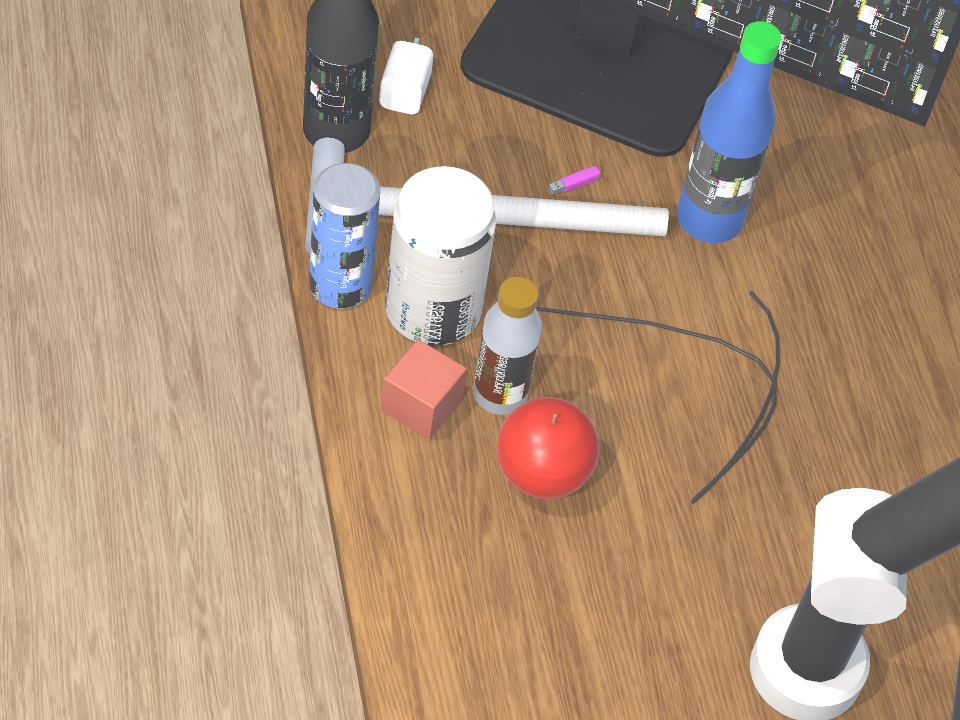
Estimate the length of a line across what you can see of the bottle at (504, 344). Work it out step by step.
True span ≈ 4.4 cm
Opposite edges: (481, 340), (536, 350)
Apparent span = √((536 - 481)² + (350 - 340)²) = 56 px
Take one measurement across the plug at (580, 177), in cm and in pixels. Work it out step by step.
True span ≈ 4.9 cm
Opposite edges: (549, 190), (598, 171)
Apparent span = √((598 - 549)² + (190 - 171)²) = 53 px
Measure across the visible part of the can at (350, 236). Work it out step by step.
True span ≈ 5.1 cm
Opposite edges: (311, 233), (375, 238)
Apparent span = √((375 - 311)² + (238 - 233)²) = 64 px
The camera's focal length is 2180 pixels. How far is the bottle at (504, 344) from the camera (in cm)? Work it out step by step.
Depth = focal length · true span / apparent span = 2180 · 4.4 / 56 = 171.3 cm
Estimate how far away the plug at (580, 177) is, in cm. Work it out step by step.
Depth = focal length · true span / apparent span = 2180 · 4.9 / 53 = 201.5 cm
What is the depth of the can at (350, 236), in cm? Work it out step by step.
Depth = focal length · true span / apparent span = 2180 · 5.1 / 64 = 173.7 cm
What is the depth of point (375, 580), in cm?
167.8
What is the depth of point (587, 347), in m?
1.821
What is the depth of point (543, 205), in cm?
187.0
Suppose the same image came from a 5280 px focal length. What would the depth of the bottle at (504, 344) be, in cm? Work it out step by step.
Depth = focal length · true span / apparent span = 5280 · 4.4 / 56 = 414.9 cm
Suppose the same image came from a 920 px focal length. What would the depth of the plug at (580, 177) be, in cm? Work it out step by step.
Depth = focal length · true span / apparent span = 920 · 4.9 / 53 = 85.1 cm
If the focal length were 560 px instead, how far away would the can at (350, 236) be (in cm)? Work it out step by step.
Depth = focal length · true span / apparent span = 560 · 5.1 / 64 = 44.6 cm
